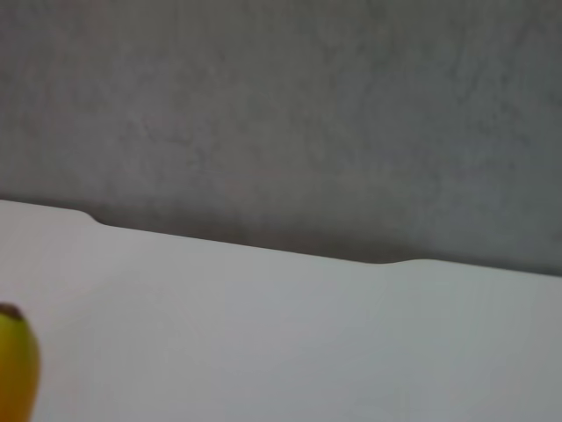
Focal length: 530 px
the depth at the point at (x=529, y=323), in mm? 433 millimeters, roughly.
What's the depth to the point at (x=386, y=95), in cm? Around 47.0 centimeters.
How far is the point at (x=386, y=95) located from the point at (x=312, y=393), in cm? About 25.9 centimeters apart.
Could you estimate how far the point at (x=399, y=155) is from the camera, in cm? Its depth is about 49.3 centimeters.
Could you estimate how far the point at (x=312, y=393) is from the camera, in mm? Maybe 371 millimeters.
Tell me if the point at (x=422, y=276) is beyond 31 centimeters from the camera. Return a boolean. True
